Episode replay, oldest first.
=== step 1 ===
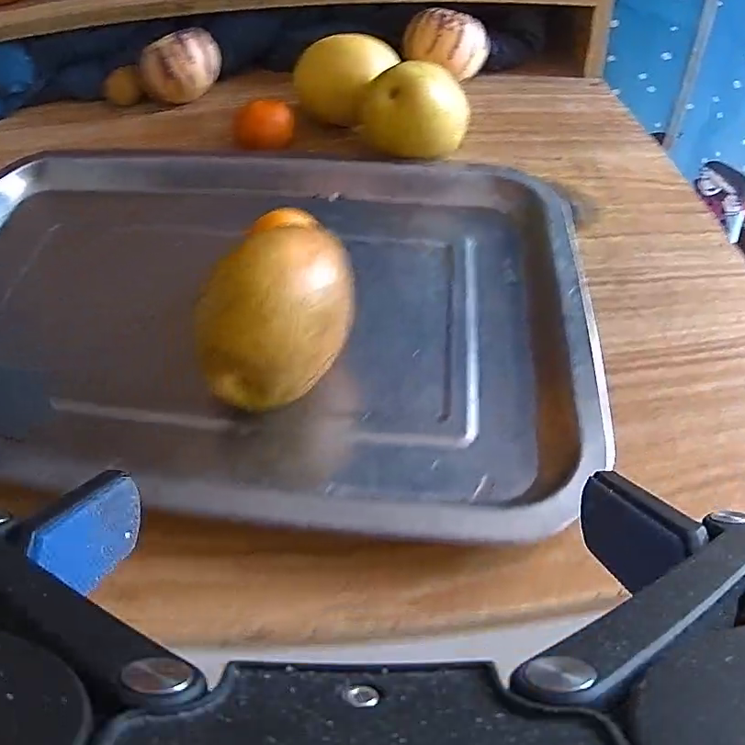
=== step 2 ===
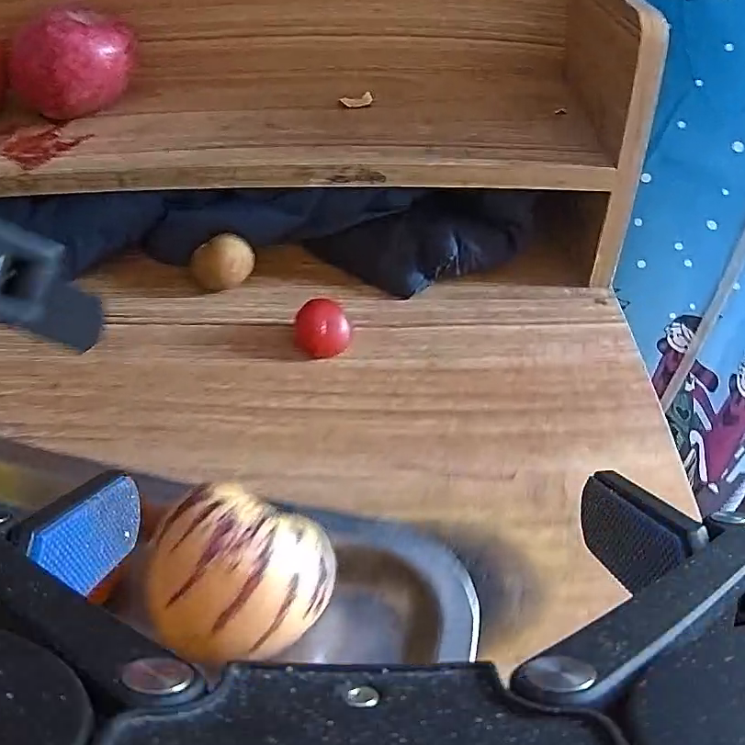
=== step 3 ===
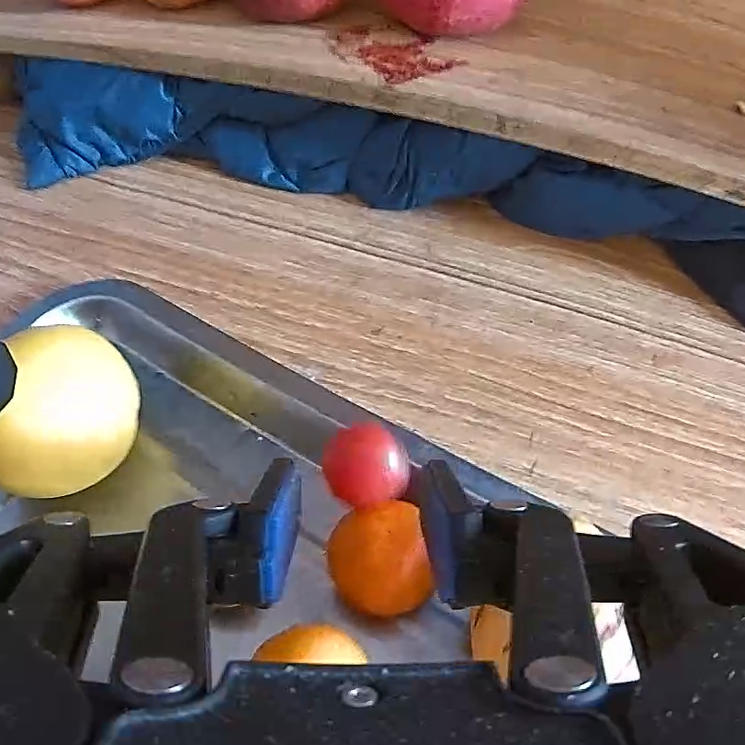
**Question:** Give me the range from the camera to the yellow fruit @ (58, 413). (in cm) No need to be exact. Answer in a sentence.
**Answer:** It's about 19 cm away.

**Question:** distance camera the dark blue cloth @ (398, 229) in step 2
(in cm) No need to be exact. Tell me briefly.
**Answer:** Roughly 32 cm from the viewpoint.

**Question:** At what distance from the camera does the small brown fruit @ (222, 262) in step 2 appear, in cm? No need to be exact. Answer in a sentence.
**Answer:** The depth is 32 cm.

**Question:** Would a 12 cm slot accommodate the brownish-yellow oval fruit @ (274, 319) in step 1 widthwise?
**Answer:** yes

